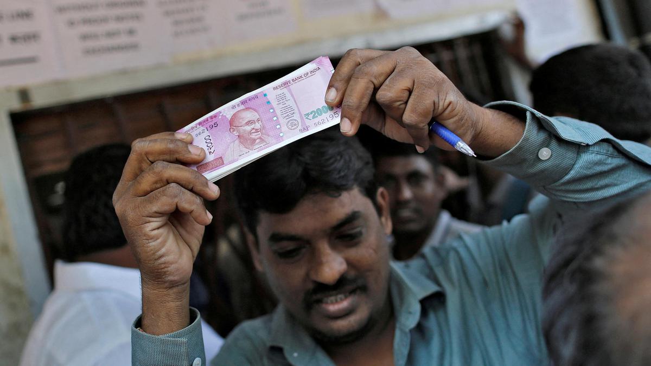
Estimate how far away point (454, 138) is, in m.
1.313
